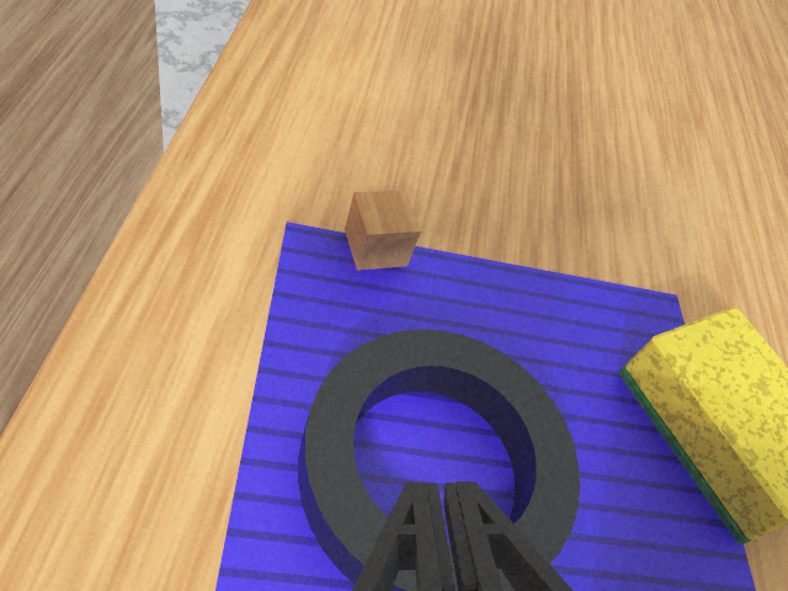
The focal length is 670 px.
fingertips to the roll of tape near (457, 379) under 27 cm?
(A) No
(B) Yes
(B)

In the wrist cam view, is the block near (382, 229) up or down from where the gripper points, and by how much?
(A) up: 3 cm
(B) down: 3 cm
(A)

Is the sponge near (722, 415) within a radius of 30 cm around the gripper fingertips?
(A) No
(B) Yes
(B)

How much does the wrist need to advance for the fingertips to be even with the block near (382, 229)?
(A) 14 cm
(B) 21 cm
(B)

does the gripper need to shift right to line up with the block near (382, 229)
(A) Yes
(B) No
(B)

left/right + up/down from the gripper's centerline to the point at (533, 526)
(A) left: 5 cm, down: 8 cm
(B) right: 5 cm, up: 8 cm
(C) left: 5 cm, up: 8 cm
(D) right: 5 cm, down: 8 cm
(D)

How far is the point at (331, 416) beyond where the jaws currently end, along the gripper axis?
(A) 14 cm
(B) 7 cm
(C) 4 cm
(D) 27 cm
(A)

